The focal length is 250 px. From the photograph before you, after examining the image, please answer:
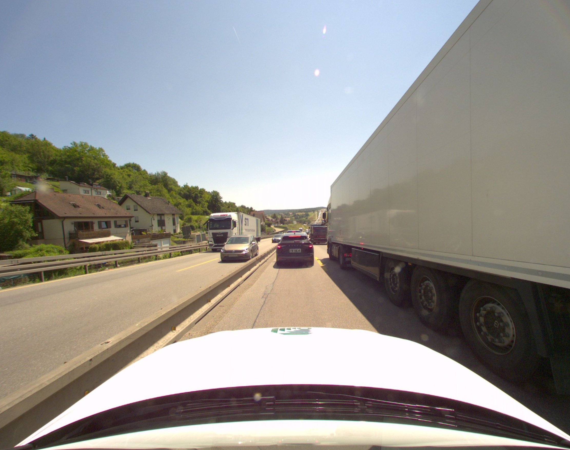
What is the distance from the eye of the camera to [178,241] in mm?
59790

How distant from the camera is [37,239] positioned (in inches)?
1321

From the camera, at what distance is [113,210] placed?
143 feet

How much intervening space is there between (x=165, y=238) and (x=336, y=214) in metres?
50.7

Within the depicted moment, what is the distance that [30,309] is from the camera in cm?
545

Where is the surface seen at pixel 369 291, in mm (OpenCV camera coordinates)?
(2197, 1723, 6404)

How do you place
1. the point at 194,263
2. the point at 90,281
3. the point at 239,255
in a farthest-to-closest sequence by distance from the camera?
the point at 239,255
the point at 194,263
the point at 90,281

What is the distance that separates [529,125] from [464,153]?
795mm

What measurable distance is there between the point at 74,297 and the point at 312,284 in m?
6.35

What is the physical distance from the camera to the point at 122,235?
4391 cm

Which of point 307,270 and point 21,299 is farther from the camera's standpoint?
point 307,270

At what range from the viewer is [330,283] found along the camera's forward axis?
7.55m

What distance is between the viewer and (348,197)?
8.81m

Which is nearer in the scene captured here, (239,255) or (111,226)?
(239,255)

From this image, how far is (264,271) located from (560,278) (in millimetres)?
9149

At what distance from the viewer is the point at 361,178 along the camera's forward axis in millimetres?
7195

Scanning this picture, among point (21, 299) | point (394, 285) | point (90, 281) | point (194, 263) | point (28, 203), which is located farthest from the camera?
point (28, 203)

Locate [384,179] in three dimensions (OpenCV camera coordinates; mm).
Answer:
(2171, -955, 5401)

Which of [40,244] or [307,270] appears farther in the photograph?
[40,244]

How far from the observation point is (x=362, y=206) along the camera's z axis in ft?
23.6

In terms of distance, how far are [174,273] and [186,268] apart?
1.52 metres

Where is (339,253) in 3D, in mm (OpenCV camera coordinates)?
(2276, 1198, 10355)

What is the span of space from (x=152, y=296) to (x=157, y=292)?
19.4 inches
